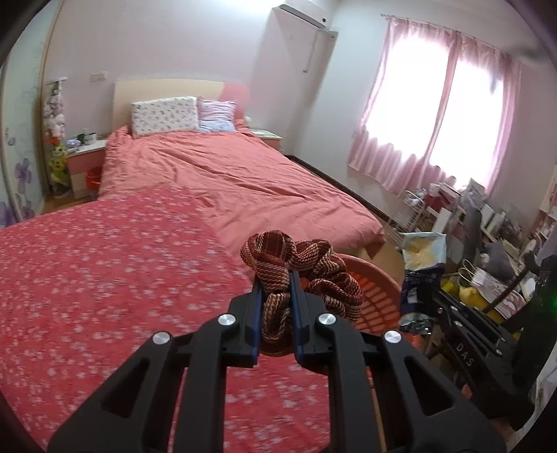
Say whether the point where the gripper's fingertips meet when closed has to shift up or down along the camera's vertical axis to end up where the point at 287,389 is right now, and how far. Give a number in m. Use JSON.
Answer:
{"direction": "down", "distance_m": 0.152}

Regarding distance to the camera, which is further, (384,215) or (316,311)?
(384,215)

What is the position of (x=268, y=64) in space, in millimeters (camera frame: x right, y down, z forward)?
(-114, -2024, 2099)

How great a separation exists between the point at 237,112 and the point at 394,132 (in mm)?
1812

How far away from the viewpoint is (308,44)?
2.159 meters

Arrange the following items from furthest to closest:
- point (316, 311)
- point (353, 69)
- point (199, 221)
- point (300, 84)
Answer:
point (300, 84) > point (353, 69) > point (199, 221) > point (316, 311)

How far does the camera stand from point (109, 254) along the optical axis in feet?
0.896

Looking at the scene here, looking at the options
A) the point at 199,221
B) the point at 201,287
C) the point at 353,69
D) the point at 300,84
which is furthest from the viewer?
the point at 300,84

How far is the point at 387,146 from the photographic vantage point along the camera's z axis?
6.870 ft

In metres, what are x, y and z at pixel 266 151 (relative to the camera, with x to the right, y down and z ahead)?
(-0.098, -0.660, 1.776)

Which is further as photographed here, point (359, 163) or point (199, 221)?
point (359, 163)

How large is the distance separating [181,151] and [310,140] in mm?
2103

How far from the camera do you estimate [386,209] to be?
2337 mm

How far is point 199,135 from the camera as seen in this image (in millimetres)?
1765

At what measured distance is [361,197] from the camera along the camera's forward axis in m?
2.576

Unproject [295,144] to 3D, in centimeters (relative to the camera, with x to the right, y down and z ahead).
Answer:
(27.0, -130.2, 317.8)

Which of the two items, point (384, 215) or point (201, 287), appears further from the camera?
point (384, 215)

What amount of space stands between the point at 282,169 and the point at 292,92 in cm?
181.7

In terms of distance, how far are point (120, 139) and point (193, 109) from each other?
0.790m

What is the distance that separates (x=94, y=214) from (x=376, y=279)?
629 millimetres

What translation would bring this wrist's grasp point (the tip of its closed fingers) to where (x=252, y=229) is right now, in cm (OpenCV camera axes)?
(-10.0, -2.7, 69.4)

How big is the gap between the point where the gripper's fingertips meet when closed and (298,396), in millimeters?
172

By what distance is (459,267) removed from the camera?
139.4 centimetres

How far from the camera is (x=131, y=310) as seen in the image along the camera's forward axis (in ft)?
0.717

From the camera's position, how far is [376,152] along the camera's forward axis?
2.215 m

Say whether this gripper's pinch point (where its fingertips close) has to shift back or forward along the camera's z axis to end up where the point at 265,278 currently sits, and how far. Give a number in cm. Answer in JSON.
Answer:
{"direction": "back", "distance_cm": 2.7}

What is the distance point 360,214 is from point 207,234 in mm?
1034
